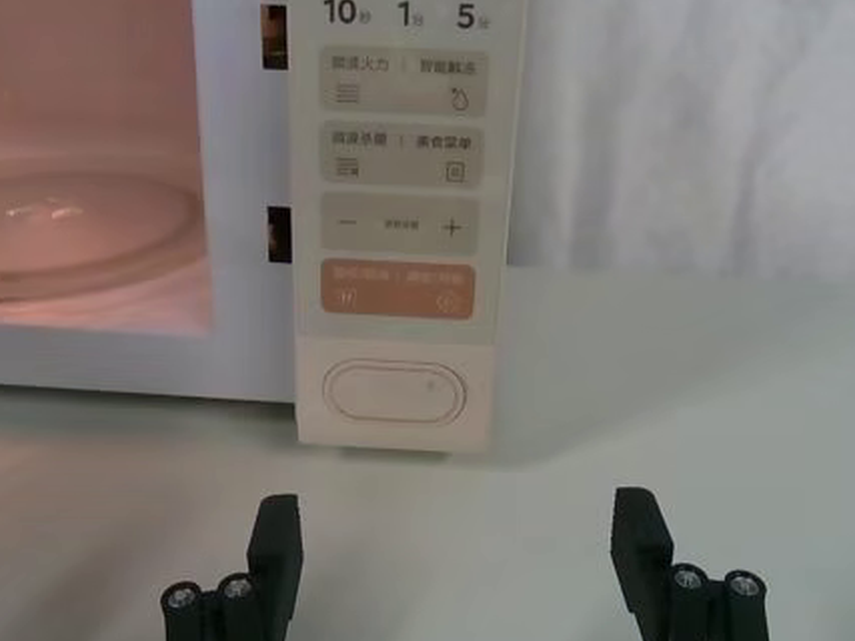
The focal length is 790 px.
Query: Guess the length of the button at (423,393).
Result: About 5.7 centimetres.
